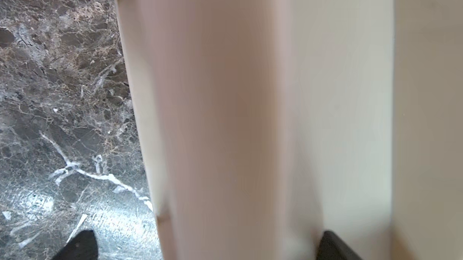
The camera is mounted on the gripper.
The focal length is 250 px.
How far is the beige organizer at pixel (404, 47) laterally from where the fingertips are? Report lengths in cm. No need to be exact. Write numbers in words.
Answer:
Seven centimetres right
Let me know the depth of the beige organizer at pixel (404, 47). Report lengths in cm. No need to be exact. Write numbers in words.
Answer:
Nine centimetres
